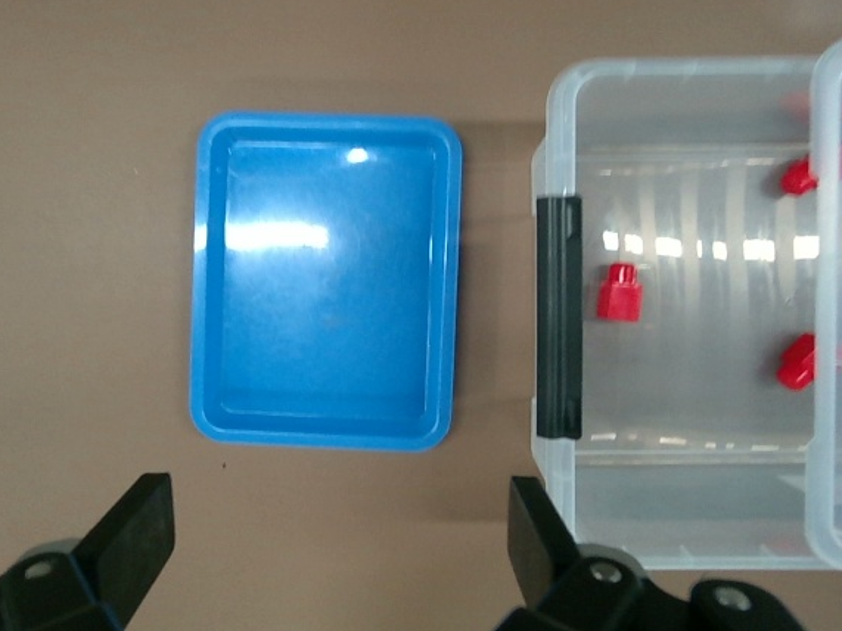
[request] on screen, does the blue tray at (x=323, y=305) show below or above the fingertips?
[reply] Above
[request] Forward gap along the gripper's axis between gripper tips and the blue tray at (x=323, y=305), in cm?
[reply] 43.5
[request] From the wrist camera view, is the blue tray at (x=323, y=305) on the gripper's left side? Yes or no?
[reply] Yes
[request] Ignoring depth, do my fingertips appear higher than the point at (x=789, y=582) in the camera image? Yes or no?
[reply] Yes
